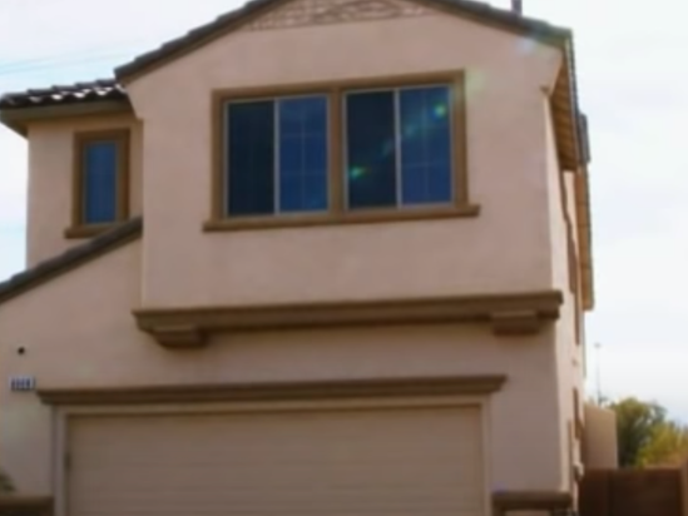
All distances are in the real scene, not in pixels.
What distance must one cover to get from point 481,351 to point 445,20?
11.9ft

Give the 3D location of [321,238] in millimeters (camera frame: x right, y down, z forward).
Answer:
(-246, -211, 17205)

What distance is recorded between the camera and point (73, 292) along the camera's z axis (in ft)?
59.9

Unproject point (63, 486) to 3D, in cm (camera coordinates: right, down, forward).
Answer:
(-317, 259, 1775)

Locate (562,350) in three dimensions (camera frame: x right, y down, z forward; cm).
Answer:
(253, 107, 1861)

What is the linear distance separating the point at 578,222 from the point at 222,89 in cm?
1119

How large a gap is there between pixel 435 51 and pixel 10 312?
5.77m

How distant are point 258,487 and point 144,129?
4.25 m

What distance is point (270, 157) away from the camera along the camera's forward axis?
17.7 m

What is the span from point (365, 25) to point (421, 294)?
3087mm

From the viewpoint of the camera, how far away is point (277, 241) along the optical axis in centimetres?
1730

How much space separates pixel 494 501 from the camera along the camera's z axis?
16.7 m

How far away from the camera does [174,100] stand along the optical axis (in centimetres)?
1787

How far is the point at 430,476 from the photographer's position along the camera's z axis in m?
17.0

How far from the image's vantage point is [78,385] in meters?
17.9

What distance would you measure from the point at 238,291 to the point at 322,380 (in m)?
1.33

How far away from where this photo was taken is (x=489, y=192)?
17.0 m

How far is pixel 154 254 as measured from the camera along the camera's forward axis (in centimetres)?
1761
